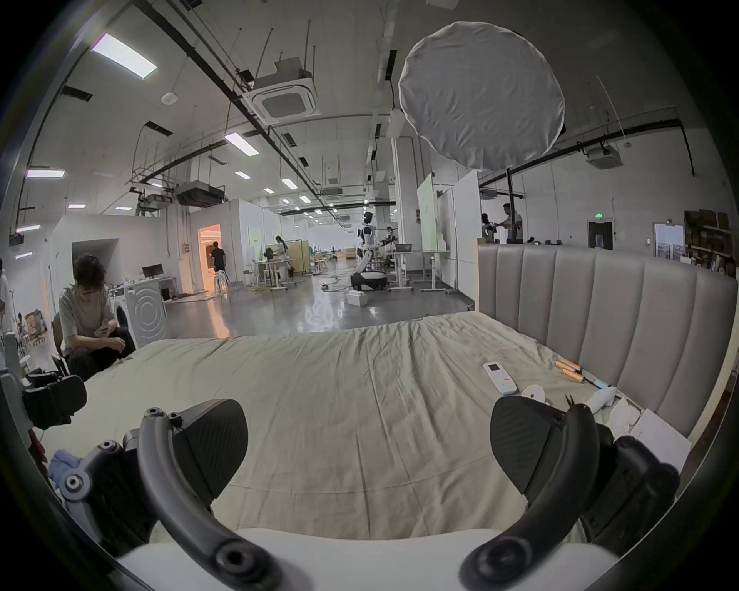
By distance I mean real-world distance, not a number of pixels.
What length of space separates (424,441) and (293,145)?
7.818m

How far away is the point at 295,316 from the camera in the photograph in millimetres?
3093

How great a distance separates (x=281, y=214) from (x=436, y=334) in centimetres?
752.7

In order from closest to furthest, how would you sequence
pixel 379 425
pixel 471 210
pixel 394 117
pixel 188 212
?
1. pixel 379 425
2. pixel 471 210
3. pixel 394 117
4. pixel 188 212

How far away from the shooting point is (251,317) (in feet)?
10.452

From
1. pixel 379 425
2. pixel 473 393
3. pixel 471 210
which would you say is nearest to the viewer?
pixel 379 425

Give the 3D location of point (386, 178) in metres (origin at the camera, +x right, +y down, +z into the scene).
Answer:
(0.542, -3.885, 6.547)

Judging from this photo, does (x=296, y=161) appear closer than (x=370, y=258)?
No

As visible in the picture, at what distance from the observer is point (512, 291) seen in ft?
2.473

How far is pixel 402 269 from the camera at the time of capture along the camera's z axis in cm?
504.2

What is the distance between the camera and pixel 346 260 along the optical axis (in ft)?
22.264

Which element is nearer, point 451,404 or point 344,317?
point 451,404

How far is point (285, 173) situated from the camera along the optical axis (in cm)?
623.1

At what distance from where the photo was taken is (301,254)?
22.012 ft

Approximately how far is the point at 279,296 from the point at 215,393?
14.151ft

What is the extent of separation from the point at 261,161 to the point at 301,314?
228.40 inches

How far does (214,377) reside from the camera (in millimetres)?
592

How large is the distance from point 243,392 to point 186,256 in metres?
7.682

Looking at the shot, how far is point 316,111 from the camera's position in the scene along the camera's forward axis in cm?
264.4

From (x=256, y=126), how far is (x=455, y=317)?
15.502 feet

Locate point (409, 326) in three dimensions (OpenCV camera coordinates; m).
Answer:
(0.178, 0.139, 0.966)

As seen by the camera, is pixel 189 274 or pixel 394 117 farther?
pixel 189 274

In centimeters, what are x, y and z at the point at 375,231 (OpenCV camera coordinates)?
(11.0, -125.5, 413.2)
